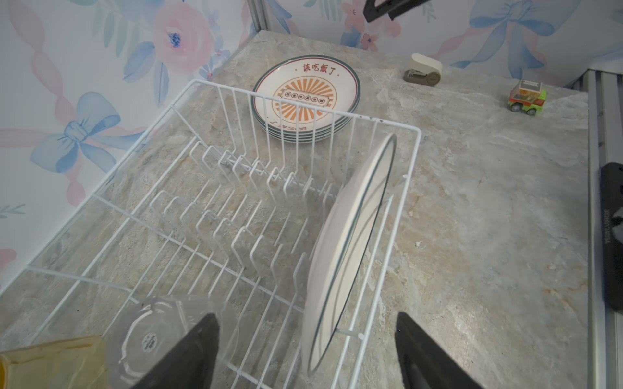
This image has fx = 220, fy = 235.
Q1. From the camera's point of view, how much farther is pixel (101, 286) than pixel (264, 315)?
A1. Approx. 4.5 cm.

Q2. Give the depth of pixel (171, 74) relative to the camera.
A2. Approx. 47.4 cm.

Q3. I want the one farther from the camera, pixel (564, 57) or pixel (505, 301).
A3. Pixel (564, 57).

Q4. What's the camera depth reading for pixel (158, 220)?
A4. Approx. 36.0 cm.

